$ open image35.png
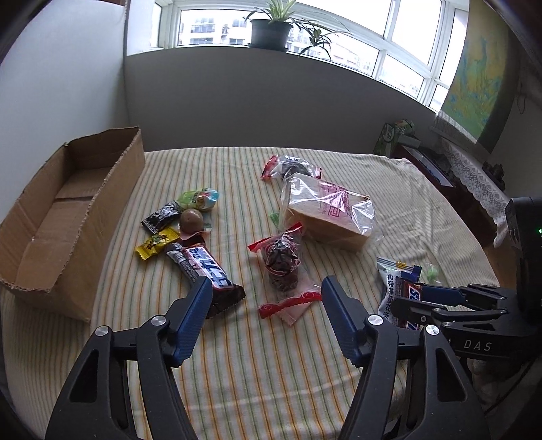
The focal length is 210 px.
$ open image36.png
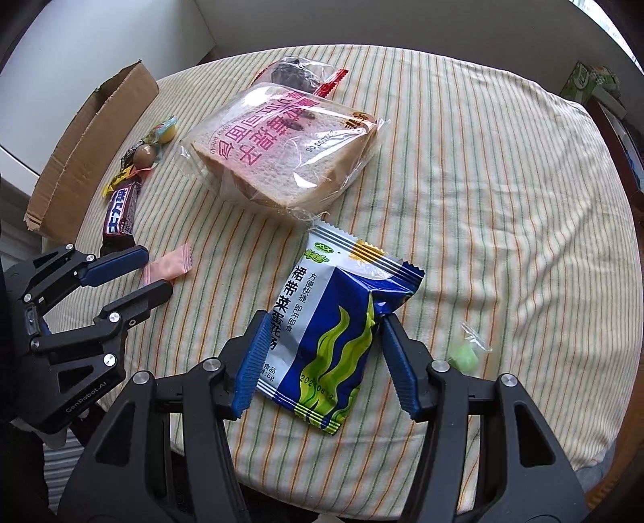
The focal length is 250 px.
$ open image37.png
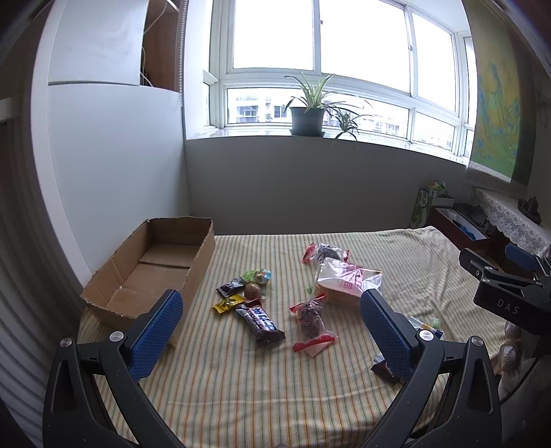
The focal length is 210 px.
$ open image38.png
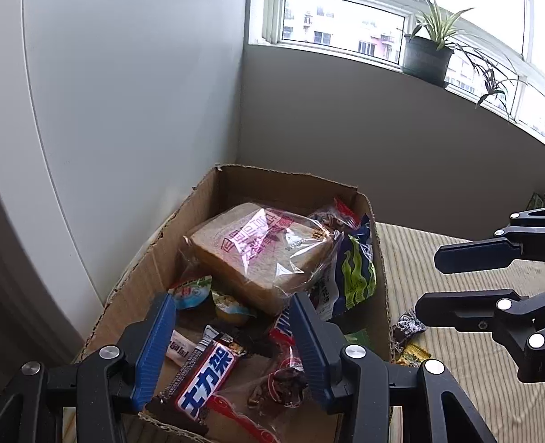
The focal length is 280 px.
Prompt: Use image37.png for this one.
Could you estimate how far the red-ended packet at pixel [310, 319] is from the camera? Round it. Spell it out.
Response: twenty-five centimetres

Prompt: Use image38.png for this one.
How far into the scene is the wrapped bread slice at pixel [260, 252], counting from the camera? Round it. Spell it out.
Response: twenty-one centimetres

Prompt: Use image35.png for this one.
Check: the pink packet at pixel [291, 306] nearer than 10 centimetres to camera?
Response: no

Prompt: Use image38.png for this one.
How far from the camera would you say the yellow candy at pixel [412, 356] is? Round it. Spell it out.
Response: twenty centimetres

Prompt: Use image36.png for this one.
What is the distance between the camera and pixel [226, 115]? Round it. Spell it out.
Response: fourteen centimetres

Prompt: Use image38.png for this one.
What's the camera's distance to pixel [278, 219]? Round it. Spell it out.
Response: twenty-four centimetres

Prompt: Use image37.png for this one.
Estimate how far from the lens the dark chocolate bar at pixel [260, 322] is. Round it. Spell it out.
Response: twenty-six centimetres

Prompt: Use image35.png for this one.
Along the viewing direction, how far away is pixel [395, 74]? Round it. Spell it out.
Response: one hundred twenty-five centimetres

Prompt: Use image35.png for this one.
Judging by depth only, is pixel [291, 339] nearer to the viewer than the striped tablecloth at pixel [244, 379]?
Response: no

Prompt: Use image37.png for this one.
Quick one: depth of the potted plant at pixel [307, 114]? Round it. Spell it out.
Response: seventy-three centimetres

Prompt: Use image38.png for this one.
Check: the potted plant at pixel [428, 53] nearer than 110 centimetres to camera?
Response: yes

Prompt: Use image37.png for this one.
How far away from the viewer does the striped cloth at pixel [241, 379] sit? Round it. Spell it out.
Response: twenty centimetres

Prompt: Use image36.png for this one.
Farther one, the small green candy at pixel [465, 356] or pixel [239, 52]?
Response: pixel [239, 52]

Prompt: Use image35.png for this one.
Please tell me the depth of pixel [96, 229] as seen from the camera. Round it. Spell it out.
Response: fourteen centimetres

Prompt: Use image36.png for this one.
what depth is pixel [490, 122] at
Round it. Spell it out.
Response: sixteen centimetres

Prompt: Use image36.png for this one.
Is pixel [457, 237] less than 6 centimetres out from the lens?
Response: no

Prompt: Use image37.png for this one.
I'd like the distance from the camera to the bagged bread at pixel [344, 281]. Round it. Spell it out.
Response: twenty-nine centimetres

